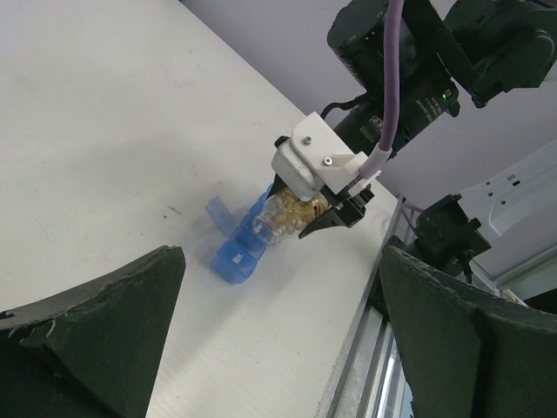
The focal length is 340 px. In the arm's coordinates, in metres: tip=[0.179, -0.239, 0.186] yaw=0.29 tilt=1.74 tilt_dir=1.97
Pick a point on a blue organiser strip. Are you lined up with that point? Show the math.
Blue organiser strip: at (235, 261)
Going straight down, the gripper lands at: (152, 393)
Offset right in the image ≈ 0.036 m
Offset up in the image ≈ 0.124 m
Image right, in the arm's axes = (cos(yaw), sin(yaw)) = (cos(0.29), sin(0.29)) = (0.958, 0.286)
Image up, in the arm's axes = (-sin(yaw), cos(yaw)) = (-0.286, 0.958)
Move = offset right × image right + offset up × image up = 0.036 × (0.958, 0.286) + 0.124 × (-0.286, 0.958) = (-0.001, 0.129) m
New position = tip + move = (0.179, -0.239) + (-0.001, 0.129) = (0.178, -0.110) m
Length of the move = √((-0.001)² + 0.129²) = 0.129 m
Lined up (within 0.02 m)? 0.129 ≥ 0.02, so no
